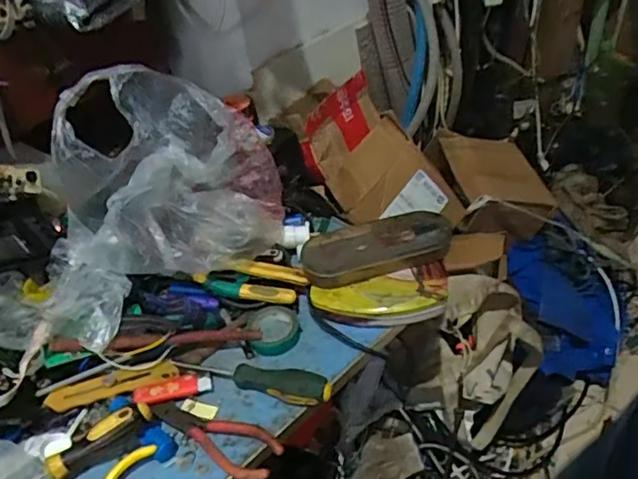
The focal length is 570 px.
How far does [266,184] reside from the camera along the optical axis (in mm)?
753

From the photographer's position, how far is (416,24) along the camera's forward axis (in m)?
1.090

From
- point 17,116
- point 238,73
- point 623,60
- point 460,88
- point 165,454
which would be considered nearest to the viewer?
point 165,454

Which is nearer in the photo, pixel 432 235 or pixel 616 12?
pixel 432 235

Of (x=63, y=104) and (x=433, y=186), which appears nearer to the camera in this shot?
(x=63, y=104)

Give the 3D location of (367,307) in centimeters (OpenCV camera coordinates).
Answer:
(5.8, 8.1, 67.4)

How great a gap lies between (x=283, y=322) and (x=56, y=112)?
34.1 cm

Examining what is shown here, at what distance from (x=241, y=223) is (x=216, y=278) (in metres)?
0.085

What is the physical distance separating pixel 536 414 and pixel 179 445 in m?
0.709

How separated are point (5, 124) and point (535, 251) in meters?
0.932

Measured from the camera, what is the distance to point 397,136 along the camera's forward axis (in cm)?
94.3

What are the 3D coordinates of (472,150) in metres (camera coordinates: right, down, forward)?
(0.304, -0.176, 1.127)

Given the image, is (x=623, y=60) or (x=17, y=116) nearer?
(x=17, y=116)

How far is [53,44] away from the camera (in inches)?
31.26

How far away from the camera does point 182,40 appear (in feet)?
3.050

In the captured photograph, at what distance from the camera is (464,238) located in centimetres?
99.1

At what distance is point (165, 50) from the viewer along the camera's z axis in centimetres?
93.1

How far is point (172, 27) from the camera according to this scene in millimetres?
911

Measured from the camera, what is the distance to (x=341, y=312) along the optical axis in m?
0.678

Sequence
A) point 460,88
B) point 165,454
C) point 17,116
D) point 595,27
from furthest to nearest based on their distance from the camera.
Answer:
point 595,27 → point 460,88 → point 17,116 → point 165,454

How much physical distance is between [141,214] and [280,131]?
1.017 feet

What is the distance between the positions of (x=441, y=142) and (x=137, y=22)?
57.8cm

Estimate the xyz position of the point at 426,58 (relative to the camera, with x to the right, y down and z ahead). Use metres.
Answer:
(0.210, -0.352, 1.112)
